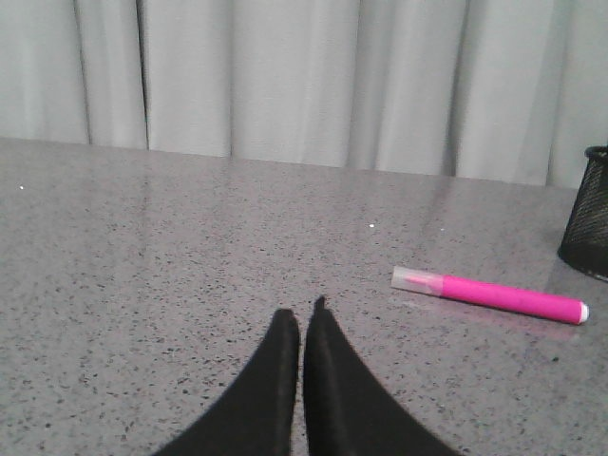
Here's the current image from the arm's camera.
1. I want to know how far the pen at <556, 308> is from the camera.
32 centimetres.
